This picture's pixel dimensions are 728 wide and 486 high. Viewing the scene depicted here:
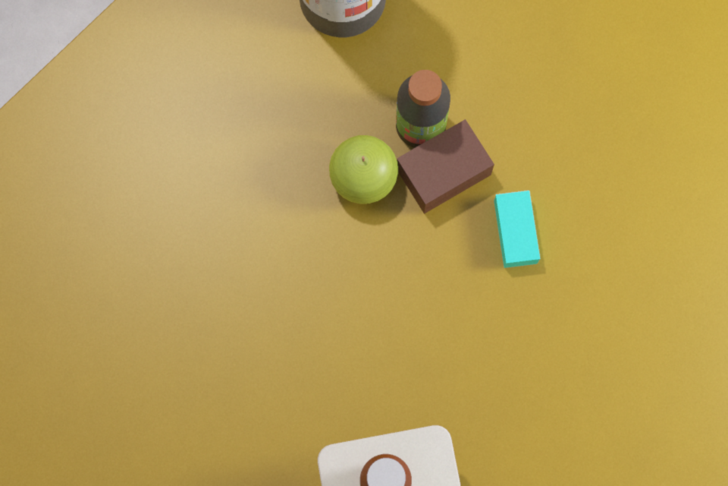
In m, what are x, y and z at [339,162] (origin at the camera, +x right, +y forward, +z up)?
(-0.023, 1.253, 0.075)

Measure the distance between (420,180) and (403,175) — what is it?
29 mm

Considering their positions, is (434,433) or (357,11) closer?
(434,433)

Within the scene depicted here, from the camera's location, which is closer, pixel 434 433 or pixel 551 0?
pixel 434 433

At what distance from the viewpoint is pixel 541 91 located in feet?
4.345

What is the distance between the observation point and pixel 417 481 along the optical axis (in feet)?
3.819

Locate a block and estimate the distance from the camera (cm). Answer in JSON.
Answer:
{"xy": [516, 229], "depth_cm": 126.9}

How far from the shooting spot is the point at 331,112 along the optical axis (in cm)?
132.0

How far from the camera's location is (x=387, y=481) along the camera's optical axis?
1.041 metres

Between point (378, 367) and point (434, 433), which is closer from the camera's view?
point (434, 433)

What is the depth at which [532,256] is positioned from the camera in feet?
4.143

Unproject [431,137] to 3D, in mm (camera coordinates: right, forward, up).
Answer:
(65, 1283, 101)

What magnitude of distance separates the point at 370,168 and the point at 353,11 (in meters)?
0.156

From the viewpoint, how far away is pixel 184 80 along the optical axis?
132.9 centimetres

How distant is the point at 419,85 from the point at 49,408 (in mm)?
460

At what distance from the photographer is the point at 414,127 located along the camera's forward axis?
4.100 ft

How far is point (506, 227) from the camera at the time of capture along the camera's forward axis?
1269 millimetres

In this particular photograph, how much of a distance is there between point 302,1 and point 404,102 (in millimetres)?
163
